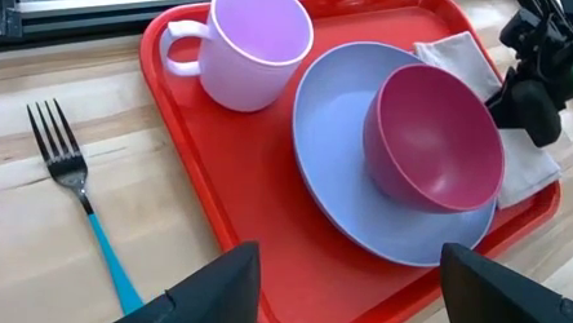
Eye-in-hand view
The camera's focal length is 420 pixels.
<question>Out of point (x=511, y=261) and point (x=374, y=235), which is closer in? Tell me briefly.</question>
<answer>Closer: point (x=374, y=235)</answer>
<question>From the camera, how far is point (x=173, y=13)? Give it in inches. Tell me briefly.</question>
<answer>16.1 inches.</answer>
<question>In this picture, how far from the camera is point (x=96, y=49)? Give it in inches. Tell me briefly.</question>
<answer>Looks like 15.4 inches.</answer>
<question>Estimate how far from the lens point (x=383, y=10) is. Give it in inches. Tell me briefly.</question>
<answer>22.0 inches, roughly.</answer>
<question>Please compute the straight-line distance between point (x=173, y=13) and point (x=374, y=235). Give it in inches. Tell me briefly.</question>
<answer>Just about 11.1 inches.</answer>
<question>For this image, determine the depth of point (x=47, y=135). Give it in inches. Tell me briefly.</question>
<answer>Close to 13.5 inches.</answer>
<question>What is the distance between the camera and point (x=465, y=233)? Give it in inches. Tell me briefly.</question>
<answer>Estimated at 16.7 inches.</answer>
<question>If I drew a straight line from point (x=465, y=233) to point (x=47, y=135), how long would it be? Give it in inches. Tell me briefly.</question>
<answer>Around 15.6 inches, point to point.</answer>
